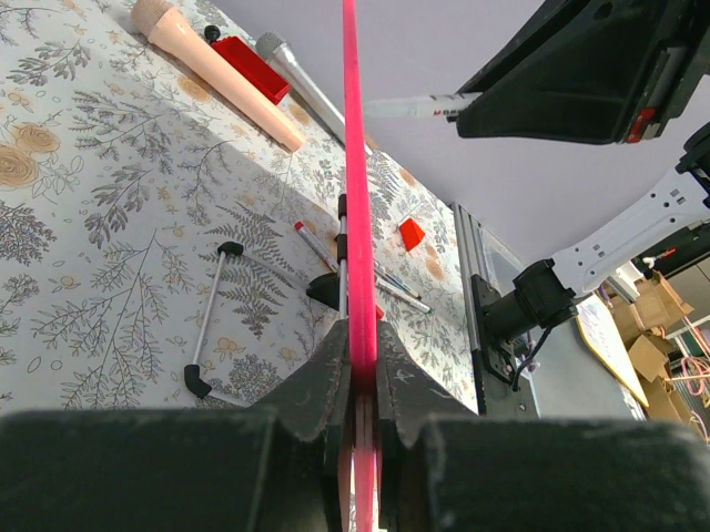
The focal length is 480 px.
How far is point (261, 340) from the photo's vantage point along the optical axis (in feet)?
1.342

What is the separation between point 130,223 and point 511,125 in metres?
0.303

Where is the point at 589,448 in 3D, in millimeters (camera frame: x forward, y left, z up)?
(32, -16, -13)

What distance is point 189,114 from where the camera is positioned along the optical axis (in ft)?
1.723

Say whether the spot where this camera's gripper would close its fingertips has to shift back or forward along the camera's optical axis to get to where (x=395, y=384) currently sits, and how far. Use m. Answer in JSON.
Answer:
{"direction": "back", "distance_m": 0.057}

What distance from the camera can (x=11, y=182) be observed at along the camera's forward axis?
0.339 meters

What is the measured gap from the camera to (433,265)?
722 millimetres

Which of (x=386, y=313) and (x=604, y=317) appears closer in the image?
(x=386, y=313)

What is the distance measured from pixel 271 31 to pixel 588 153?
1.965 ft

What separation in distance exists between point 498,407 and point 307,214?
0.343 meters

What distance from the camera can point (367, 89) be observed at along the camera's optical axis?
81.7 cm

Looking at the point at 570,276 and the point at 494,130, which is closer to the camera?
the point at 494,130

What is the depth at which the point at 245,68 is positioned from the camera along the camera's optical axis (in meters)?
0.617

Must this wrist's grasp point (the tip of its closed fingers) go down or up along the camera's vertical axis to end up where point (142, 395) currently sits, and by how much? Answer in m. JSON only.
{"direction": "down", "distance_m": 0.064}

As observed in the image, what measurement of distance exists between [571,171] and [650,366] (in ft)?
9.204

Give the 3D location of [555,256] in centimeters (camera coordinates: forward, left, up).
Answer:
(62.9, -26.9, 1.3)

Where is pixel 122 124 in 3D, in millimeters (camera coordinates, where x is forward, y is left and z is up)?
(448, 215, 131)

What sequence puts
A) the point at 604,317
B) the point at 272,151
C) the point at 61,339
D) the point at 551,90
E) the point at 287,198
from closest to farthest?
the point at 551,90
the point at 61,339
the point at 287,198
the point at 272,151
the point at 604,317

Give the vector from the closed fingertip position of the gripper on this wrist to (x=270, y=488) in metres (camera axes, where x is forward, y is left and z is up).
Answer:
(-0.110, 0.010, 0.002)

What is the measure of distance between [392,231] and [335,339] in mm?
581

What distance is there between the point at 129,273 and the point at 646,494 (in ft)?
1.247

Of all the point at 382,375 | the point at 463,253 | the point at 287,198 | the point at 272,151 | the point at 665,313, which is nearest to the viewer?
the point at 382,375

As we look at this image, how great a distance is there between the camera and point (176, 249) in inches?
15.97

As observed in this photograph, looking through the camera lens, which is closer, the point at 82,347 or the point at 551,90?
the point at 551,90

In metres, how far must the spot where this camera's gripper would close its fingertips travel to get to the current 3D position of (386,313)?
0.417

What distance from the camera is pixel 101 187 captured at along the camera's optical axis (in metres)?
0.389

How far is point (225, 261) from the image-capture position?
17.09 inches
